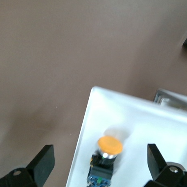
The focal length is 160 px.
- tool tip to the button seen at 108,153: 0.08 metres.
